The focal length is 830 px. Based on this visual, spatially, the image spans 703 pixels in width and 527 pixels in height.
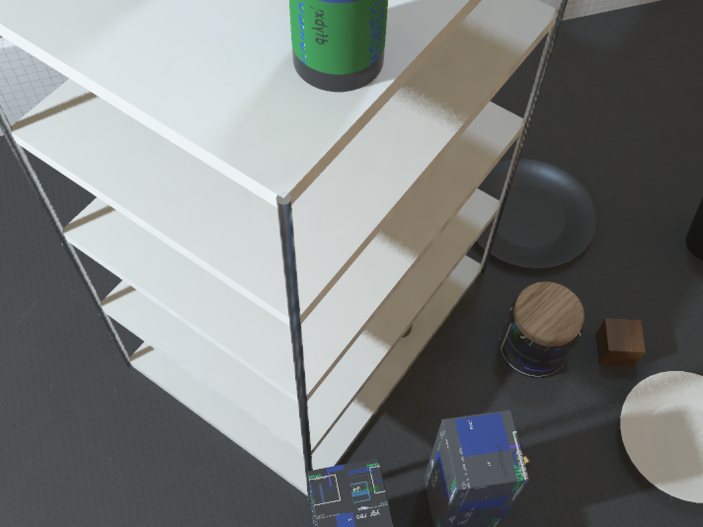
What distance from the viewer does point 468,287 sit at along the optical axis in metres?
1.127

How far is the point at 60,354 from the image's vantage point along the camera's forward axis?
1.073 metres

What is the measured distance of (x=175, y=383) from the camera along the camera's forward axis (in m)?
1.040

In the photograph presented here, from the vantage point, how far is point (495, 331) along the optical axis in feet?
3.610

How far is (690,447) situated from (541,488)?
0.637ft

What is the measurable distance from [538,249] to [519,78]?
12.80 inches

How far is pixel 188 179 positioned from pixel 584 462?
2.061ft

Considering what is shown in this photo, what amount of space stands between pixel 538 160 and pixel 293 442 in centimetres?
60.5

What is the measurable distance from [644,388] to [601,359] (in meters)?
0.061

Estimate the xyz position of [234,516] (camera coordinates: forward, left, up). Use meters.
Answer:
(0.971, 0.137, -0.296)

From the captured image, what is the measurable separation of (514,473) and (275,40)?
0.487m

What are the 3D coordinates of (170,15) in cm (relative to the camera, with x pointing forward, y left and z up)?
(52.8, 11.5, 15.8)

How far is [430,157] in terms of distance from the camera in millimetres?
662

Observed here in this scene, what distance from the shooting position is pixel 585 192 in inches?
47.14

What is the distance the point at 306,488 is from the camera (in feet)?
3.201

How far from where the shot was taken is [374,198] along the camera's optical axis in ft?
2.101

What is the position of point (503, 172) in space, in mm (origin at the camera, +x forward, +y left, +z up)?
(1219, -222, 134)

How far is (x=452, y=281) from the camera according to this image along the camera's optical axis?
1.122 m
